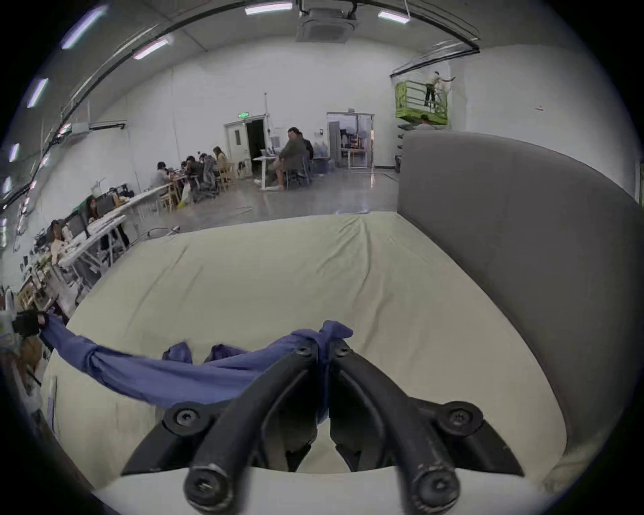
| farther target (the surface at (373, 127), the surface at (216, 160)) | the surface at (373, 127) |
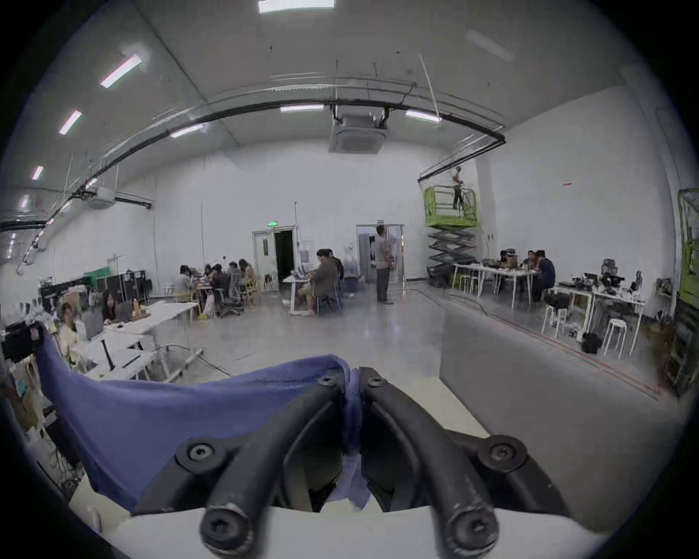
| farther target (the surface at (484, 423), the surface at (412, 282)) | the surface at (412, 282) |
